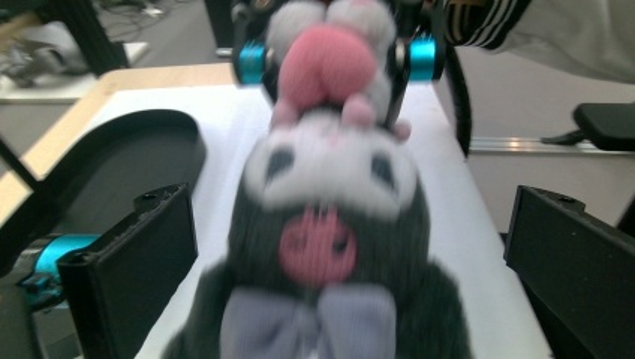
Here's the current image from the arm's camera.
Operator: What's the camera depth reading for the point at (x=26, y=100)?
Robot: 181.9 centimetres
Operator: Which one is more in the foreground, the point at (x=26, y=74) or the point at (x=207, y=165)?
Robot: the point at (x=207, y=165)
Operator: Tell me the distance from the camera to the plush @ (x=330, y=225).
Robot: 8.3 centimetres
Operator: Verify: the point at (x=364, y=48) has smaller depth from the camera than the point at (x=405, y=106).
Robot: yes
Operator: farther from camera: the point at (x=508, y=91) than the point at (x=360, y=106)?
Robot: yes
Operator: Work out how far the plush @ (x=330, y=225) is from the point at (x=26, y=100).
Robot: 243.6 centimetres
